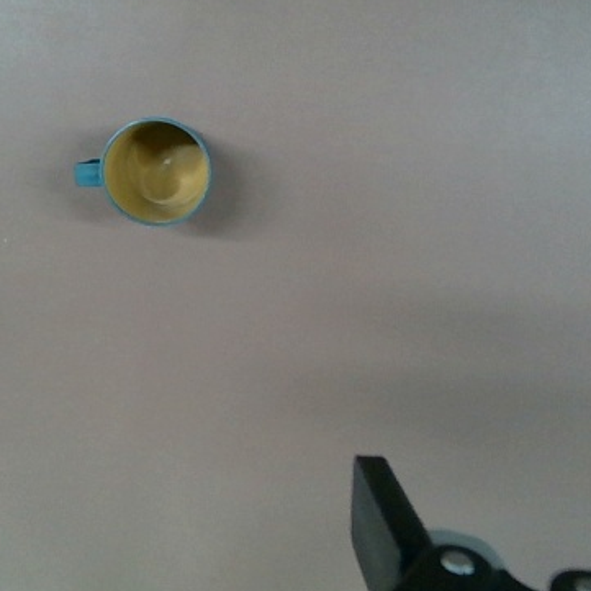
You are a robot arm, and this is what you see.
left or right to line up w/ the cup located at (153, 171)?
left
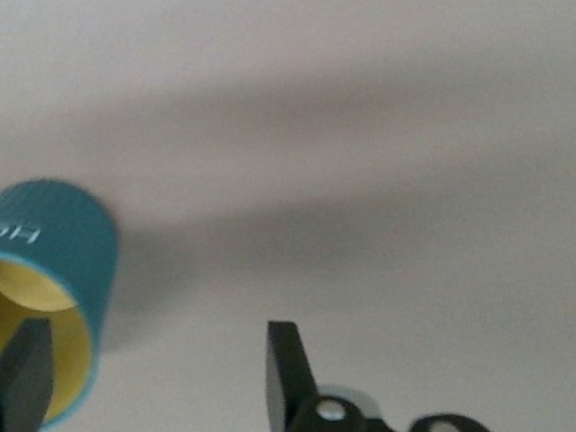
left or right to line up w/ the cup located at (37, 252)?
left
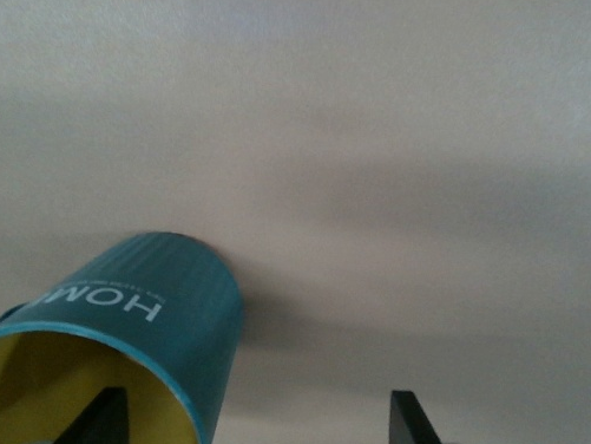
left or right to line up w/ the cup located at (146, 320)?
left
